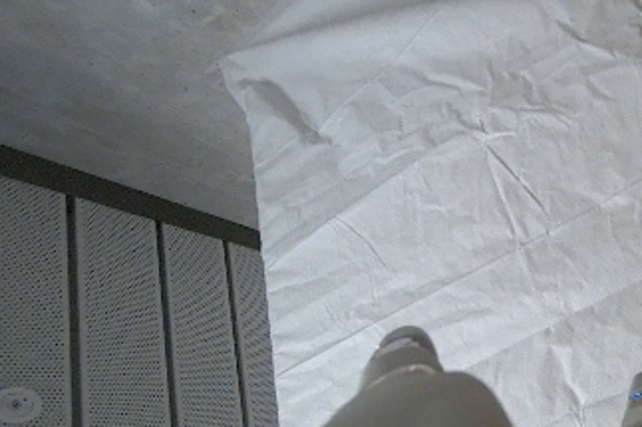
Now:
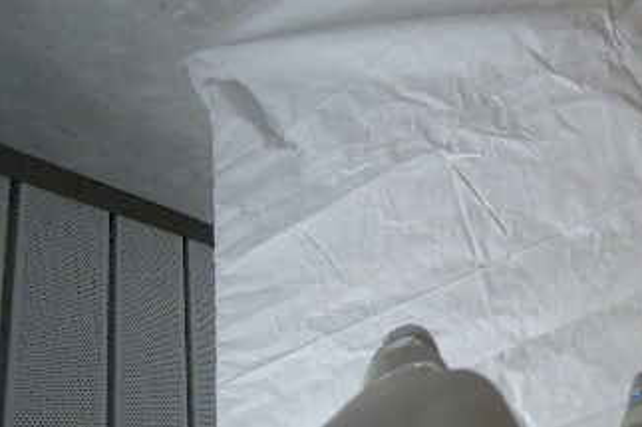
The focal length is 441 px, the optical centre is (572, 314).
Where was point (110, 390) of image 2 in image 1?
[171, 389]
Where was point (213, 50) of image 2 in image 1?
[244, 52]
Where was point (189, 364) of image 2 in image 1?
[239, 361]
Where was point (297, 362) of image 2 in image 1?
[349, 349]
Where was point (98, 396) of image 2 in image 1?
[161, 395]
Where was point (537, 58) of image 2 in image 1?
[565, 29]
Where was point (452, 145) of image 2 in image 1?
[485, 125]
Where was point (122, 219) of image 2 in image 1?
[167, 227]
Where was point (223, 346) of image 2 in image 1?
[278, 338]
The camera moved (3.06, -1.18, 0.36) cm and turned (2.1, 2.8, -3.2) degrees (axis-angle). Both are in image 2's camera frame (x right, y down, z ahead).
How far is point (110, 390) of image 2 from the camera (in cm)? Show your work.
Same point in image 1: (171, 389)
Lens distortion: small
Corrected for the turn = (171, 389) rotated by (-2.1, -2.8, 3.2) degrees = (123, 385)
Shift in x = 123 − 110 = 13 px
Pixels from centre = 123 − 572 = -449 px
Depth = (focal length × move right − pixels from centre × move ahead) ÷ shift = (441 × 3.06 − (-449) × 0.36) ÷ 13 = (1349.46 − (-161.64)) ÷ 13 = 1511.1 ÷ 13 = 116.2 cm
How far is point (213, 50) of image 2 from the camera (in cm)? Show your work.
Same point in image 1: (244, 52)
Lens distortion: small, but non-square pixels can throw off triangulation
Depth ≈ 86.7 cm
